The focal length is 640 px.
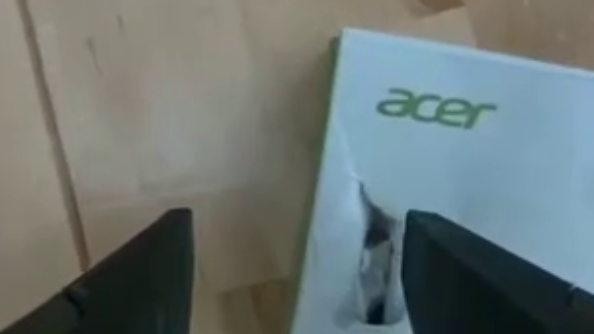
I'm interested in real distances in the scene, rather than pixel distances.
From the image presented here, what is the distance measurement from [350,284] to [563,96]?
0.164 feet

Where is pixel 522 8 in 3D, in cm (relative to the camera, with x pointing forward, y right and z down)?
(12.8, 4.4, -3.1)

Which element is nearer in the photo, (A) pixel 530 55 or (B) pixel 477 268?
(B) pixel 477 268

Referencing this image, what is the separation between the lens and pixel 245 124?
0.127m

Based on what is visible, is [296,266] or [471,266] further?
[296,266]

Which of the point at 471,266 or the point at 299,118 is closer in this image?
the point at 471,266

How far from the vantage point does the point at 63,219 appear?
0.126m

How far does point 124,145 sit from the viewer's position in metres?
0.126

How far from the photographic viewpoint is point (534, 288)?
8.0 cm

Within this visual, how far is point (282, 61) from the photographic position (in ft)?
0.416

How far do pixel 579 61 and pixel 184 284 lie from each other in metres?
0.088

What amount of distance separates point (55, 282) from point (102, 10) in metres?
0.056

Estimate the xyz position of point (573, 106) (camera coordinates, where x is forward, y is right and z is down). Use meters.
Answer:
(0.114, 0.048, -0.011)

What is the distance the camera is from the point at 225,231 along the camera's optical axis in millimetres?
127

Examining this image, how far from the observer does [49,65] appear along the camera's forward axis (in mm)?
126

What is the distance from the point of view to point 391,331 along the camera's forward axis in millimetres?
120

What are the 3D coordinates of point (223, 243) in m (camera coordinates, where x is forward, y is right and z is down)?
(0.127, -0.015, 0.015)

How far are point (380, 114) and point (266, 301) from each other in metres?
0.044

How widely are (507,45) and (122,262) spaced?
8.7cm

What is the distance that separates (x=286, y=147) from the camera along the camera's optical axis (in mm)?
127
